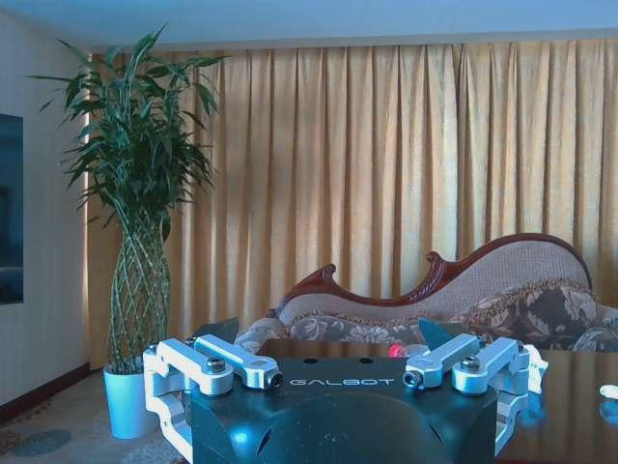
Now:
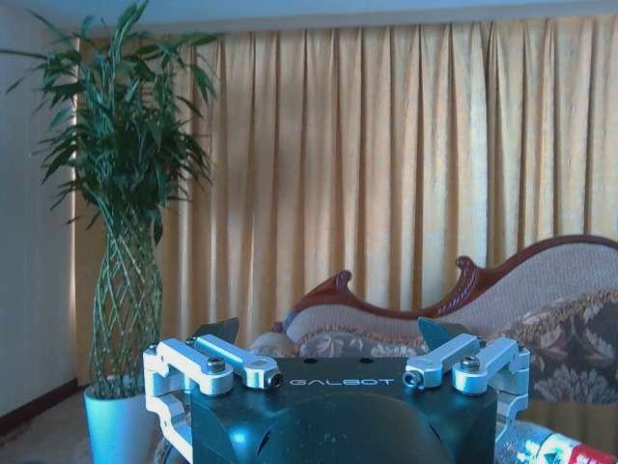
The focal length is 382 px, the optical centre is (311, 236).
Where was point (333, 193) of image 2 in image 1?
[321, 196]
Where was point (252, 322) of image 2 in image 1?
[249, 310]
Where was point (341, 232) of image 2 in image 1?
[328, 230]
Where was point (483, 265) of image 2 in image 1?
[451, 259]
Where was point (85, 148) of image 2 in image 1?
[105, 157]
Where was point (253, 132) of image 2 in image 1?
[250, 141]
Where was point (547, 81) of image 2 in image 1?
[510, 97]
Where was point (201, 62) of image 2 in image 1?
[203, 80]
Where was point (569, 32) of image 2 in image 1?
[529, 54]
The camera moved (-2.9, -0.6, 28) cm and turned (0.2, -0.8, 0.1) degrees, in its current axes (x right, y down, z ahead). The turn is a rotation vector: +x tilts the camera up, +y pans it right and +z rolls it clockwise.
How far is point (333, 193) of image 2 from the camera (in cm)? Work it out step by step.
Match in image 1: (321, 196)
Lens distortion: small
Without the rotation = (321, 196) rotated by (-0.2, 0.8, -0.1) degrees = (326, 197)
Shift in x = 326 − 333 = -7 px, too small to triangulate
Estimated depth ≈ 236.9 cm
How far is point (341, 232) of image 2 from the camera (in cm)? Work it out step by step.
Match in image 1: (328, 230)
Lens distortion: small
Without the rotation = (328, 230) rotated by (-0.2, 0.8, -0.1) degrees = (333, 231)
Shift in x = 333 − 341 = -8 px, too small to triangulate
Estimated depth ≈ 237.7 cm
